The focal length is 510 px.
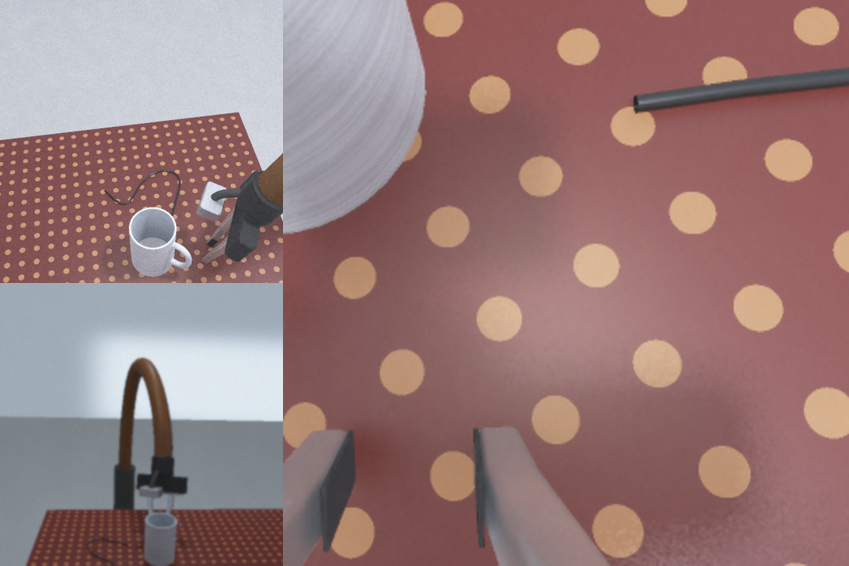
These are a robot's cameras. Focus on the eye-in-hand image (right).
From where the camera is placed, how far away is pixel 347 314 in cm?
11.8

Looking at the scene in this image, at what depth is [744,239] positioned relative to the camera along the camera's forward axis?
0.13m

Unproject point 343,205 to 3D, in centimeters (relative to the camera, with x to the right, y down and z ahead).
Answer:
(-5.6, -1.9, 11.9)

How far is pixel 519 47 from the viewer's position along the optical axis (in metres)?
0.14

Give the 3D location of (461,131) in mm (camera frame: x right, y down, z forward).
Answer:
(-28, -40, 131)

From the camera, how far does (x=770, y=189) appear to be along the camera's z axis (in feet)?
0.44

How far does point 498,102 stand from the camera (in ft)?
0.44

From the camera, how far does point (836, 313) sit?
0.13m

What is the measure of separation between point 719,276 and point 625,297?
0.88 inches

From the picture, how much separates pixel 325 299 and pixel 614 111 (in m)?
0.09

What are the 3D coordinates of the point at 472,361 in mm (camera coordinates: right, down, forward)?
(-23, 19, 119)

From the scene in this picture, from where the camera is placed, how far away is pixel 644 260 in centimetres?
12.8

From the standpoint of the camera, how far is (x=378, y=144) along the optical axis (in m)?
0.11

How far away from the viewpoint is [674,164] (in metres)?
0.13
